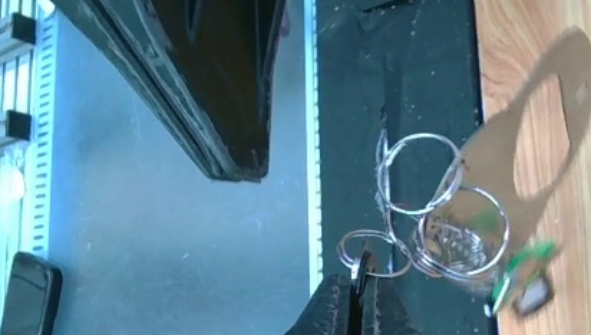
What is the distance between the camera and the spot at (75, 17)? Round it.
6 inches

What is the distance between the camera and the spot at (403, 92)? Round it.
16 inches

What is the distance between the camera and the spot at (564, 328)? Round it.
12 inches

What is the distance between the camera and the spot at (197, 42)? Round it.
6 inches

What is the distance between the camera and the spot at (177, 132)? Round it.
6 inches

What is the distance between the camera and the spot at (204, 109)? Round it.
6 inches

